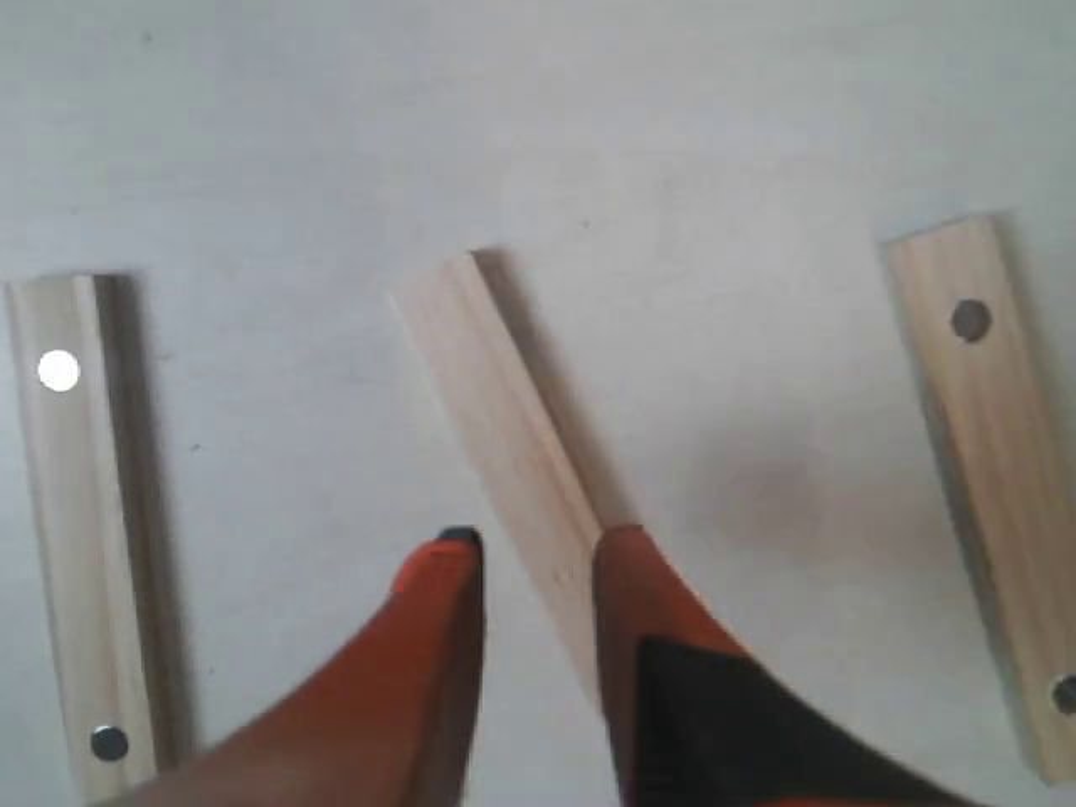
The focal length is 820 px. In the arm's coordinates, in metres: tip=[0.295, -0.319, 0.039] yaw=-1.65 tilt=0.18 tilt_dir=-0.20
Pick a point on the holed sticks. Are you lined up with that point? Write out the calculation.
Holed sticks: pixel (81, 532)
Spot straight below the gripper: (539, 496)
Gap right in the picture: about -0.085 m
Gap up in the picture: about -0.006 m
Picture right, in the arm's axes = (cos(yaw), sin(yaw)) = (cos(-1.65), sin(-1.65)) = (-0.079, -0.997)
Picture up, in the arm's axes = (-sin(yaw), cos(yaw)) = (0.997, -0.079)
Move = gap right * picture right + gap up * picture up = -0.085 * (-0.079, -0.997) + (-0.006) * (0.997, -0.079) = (0.001, 0.085) m
Target = tip + move = (0.295, -0.319) + (0.001, 0.085) = (0.296, -0.234) m
Length of the move = sqrt(0.001^2 + 0.085^2) = 0.085 m
Lined up (within 0.02 m)? 0.085 >= 0.02, so no
